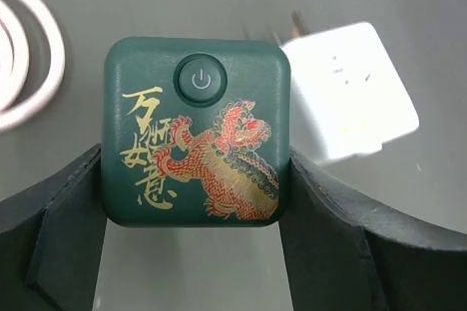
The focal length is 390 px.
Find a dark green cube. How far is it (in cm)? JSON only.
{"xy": [197, 122], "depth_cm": 11.4}
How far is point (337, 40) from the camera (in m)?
0.188
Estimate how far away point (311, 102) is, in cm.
17.6
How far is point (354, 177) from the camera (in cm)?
23.0
